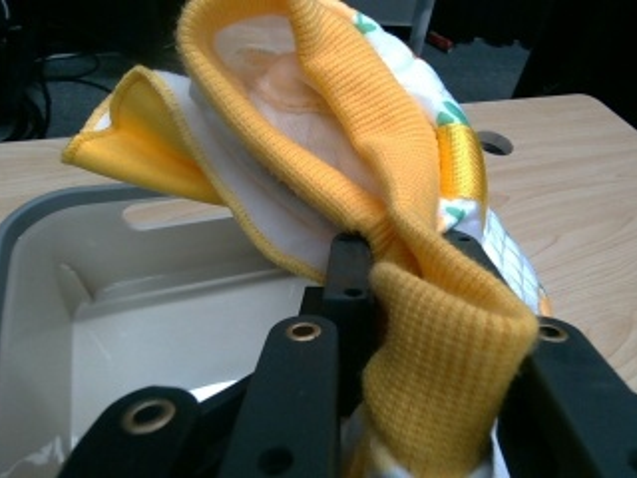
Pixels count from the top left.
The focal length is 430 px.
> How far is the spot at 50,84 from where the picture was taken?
Roughly 151.4 cm
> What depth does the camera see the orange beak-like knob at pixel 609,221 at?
No orange beak-like knob visible
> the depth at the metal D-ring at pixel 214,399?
No metal D-ring in view
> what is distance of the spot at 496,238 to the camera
Roughly 14.1 cm
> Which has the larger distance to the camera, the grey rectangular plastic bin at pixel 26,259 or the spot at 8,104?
The spot at 8,104
